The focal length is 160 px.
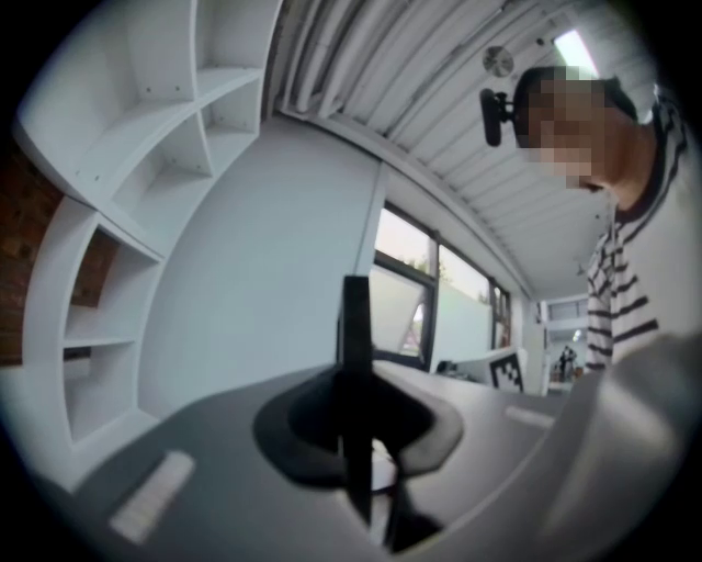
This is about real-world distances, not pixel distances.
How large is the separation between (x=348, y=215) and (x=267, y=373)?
956 mm

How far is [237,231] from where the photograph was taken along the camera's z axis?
0.692 metres

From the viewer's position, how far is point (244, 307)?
64.7 centimetres

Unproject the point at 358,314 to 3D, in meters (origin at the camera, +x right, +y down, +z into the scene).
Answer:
(0.003, 0.021, 0.100)

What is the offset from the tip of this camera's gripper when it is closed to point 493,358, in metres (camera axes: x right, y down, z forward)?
(0.123, 0.021, 0.010)

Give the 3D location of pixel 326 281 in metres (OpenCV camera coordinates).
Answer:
(-0.137, 0.009, 0.839)

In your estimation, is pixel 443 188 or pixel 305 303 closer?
pixel 305 303

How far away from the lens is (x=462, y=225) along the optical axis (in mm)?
1615

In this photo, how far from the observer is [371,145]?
3.733ft

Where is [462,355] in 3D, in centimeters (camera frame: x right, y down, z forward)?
(128.3, 88.7, 164.4)

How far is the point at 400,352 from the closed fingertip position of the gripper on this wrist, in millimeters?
1393

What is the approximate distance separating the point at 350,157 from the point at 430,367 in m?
1.885

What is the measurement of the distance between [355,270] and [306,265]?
0.272m

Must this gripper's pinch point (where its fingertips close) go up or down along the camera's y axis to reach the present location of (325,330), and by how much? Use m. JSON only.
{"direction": "down", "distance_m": 0.197}

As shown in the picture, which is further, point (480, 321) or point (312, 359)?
point (480, 321)

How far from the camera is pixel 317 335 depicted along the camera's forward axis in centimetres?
76.2

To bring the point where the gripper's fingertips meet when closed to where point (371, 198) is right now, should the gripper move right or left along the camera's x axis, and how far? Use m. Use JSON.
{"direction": "right", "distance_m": 0.122}

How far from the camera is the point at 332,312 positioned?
0.819 m

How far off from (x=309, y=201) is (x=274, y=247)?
13.91 inches

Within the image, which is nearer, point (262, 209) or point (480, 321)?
point (262, 209)

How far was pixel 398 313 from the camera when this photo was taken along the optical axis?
4.582 ft

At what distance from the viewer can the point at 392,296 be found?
1398 millimetres

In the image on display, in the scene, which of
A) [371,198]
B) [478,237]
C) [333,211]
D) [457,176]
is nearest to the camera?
[333,211]

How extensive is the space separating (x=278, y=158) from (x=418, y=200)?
1.269 metres

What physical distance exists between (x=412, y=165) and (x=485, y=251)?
1.490 metres

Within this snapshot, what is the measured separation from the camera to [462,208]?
150.9cm

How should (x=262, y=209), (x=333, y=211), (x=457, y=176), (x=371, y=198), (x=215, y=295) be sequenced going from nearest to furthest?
1. (x=215, y=295)
2. (x=262, y=209)
3. (x=333, y=211)
4. (x=371, y=198)
5. (x=457, y=176)
